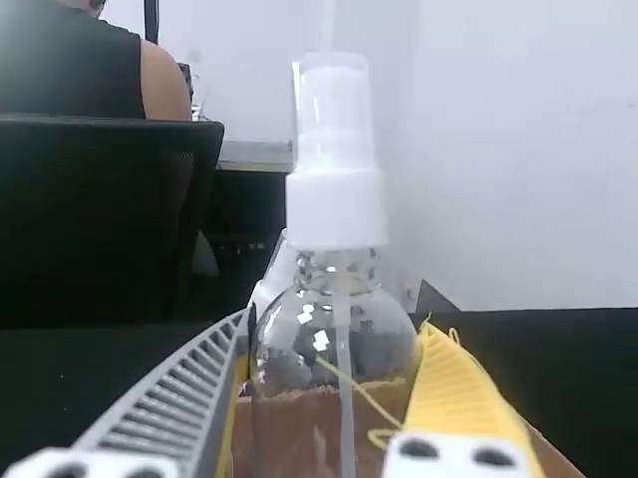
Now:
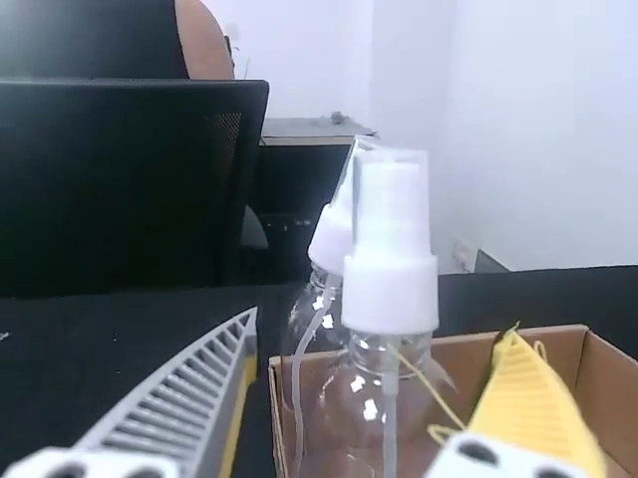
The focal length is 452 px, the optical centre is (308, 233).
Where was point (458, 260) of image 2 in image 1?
[403, 288]
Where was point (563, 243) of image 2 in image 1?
[495, 275]
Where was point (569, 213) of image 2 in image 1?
[500, 248]
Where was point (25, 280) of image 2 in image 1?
out of view
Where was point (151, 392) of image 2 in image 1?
on the gripper
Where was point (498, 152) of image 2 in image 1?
[440, 188]
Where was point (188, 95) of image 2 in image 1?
[145, 132]
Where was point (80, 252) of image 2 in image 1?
[29, 280]
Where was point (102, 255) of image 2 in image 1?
[51, 283]
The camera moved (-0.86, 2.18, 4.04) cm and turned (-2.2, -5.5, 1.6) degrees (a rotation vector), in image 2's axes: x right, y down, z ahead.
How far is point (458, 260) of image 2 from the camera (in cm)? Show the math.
In image 1: (403, 288)
Lens distortion: small
Without the rotation = (403, 288) rotated by (2.2, 5.5, -1.6) degrees = (450, 268)
Disparity in x = 450 - 458 = -8 px, too small to triangulate
Depth ~ 146.6 cm
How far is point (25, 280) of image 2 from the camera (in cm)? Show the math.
In image 1: out of view, so can't triangulate
Depth ~ 56.4 cm
